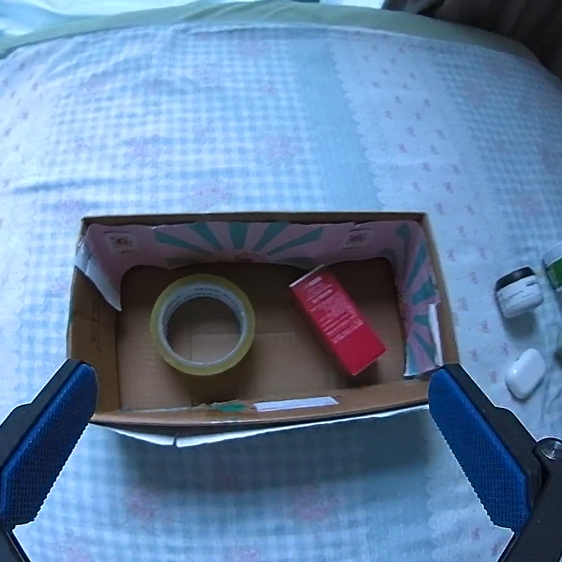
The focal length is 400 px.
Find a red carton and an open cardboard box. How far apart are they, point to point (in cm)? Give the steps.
Red carton: at (337, 323), depth ≈ 35.8 cm
Open cardboard box: at (265, 416), depth ≈ 27.6 cm
Difference across the image ≈ 8.7 cm
Depth difference = 35.8 − 27.6 = 8.2 cm
Straight-line distance = √(difference across the image² + depth difference²) = √(8.7² + 8.2²) = 12.0 cm
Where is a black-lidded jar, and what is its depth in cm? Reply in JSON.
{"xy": [518, 291], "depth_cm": 37.7}
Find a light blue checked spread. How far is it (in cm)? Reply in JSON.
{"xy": [240, 130], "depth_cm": 48.9}
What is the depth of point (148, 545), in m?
0.30
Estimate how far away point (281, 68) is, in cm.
53.9
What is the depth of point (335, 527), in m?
0.32
